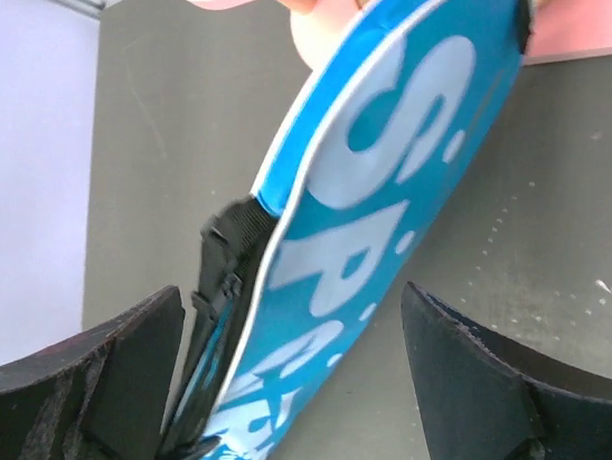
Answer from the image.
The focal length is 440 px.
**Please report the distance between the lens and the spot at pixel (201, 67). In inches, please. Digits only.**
23.4

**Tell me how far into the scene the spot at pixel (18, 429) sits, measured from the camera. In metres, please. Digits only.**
0.060

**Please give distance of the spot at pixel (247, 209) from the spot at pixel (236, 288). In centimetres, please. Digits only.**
4.3

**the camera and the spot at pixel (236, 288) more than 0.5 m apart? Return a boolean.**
false

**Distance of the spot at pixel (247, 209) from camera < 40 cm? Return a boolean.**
true

